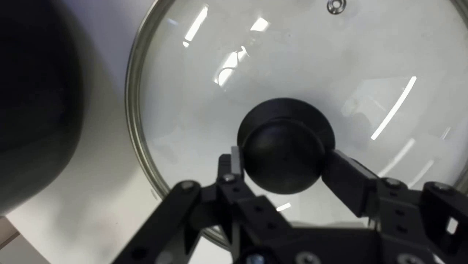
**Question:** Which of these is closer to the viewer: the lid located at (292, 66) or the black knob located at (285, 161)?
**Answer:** the black knob

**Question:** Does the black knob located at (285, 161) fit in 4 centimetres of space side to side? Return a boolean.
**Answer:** false

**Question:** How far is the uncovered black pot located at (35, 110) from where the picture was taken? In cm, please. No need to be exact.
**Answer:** approx. 17 centimetres

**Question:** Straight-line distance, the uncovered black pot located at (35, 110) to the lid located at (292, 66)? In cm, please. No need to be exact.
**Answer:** approx. 17 centimetres

